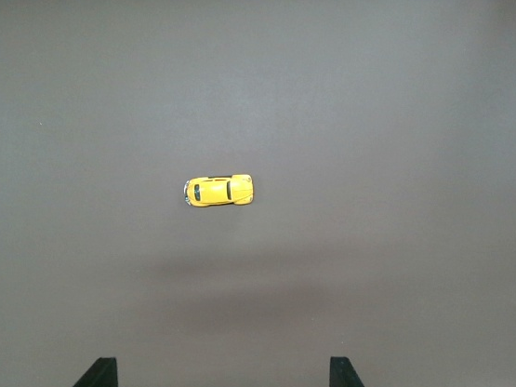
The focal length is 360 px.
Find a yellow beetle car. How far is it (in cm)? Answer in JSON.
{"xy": [210, 190], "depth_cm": 56.6}
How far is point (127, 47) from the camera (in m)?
0.560
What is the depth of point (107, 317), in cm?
62.8
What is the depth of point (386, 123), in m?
0.579
